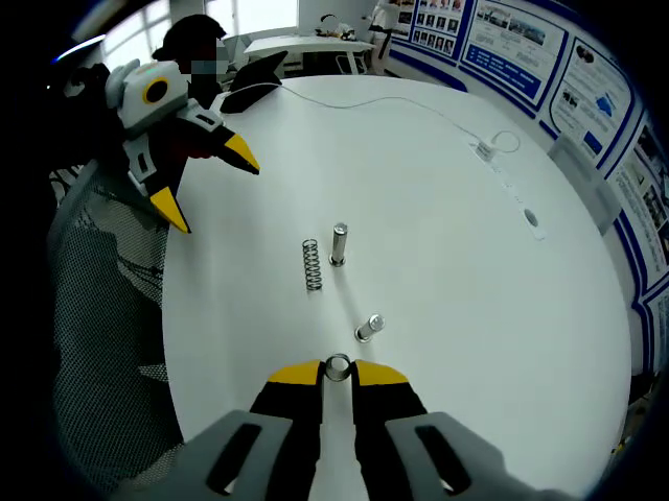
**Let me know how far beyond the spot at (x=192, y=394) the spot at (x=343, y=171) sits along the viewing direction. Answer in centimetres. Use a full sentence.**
How much farther the spot at (x=343, y=171) is than the spot at (x=192, y=394) from the camera: 14.7 centimeters.

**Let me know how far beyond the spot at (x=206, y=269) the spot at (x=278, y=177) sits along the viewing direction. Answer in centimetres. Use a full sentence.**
How much farther the spot at (x=278, y=177) is than the spot at (x=206, y=269) from the camera: 7.0 centimeters.

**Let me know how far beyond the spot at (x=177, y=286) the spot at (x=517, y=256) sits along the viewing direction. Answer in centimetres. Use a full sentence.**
How much farther the spot at (x=517, y=256) is than the spot at (x=177, y=286) from the camera: 4.9 centimeters.

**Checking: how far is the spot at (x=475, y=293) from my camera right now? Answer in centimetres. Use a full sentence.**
Looking through the camera, the spot at (x=475, y=293) is about 22.3 centimeters away.

